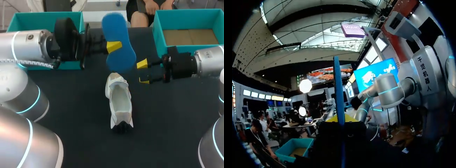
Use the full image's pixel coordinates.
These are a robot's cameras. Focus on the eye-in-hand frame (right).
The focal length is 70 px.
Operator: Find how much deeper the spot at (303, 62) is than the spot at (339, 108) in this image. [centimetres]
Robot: Approximately 520 cm.
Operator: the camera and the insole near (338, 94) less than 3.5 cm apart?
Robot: No
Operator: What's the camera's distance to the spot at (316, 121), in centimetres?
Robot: I'd say 205 cm.
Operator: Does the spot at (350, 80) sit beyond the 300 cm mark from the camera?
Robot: Yes
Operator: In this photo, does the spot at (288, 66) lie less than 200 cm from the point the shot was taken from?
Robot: No
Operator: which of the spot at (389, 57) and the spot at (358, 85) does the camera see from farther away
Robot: That would be the spot at (389, 57).
